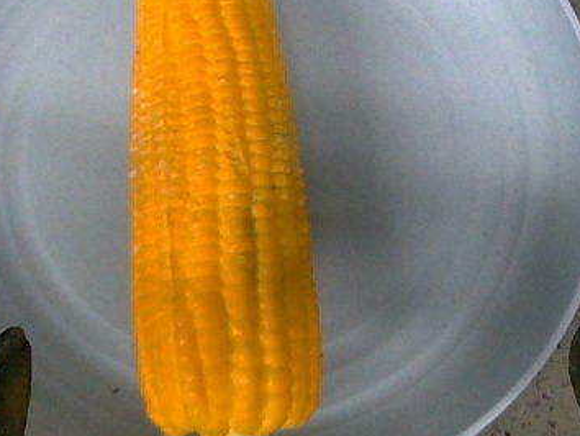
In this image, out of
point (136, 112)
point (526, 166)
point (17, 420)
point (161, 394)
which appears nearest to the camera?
point (17, 420)

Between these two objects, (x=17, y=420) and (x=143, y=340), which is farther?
(x=143, y=340)

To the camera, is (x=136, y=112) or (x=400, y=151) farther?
(x=400, y=151)

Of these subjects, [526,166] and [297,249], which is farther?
[526,166]

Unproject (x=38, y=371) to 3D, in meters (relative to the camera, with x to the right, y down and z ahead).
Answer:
(-0.075, 0.045, 0.190)

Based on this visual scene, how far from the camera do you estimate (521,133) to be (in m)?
0.211

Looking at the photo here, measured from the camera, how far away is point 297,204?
0.579ft

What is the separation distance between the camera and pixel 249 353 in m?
0.158

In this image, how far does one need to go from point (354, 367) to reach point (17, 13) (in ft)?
0.530

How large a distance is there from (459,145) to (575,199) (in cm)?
4.0

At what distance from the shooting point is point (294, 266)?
0.558 feet

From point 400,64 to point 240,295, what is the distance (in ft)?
0.352

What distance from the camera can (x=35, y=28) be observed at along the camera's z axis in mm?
218

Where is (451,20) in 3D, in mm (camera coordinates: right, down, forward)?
(55, -67, 223)

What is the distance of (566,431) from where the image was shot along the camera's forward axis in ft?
0.669

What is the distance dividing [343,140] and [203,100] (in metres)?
0.060

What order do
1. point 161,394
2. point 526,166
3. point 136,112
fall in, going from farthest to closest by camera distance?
point 526,166 → point 136,112 → point 161,394

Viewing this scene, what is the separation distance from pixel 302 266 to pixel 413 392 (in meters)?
0.052

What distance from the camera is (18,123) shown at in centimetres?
21.3

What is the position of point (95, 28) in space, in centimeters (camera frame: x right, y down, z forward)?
(-6.8, -6.7, 22.3)

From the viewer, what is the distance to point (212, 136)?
0.557 ft

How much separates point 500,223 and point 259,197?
8.2 cm

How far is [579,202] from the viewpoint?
0.635 feet
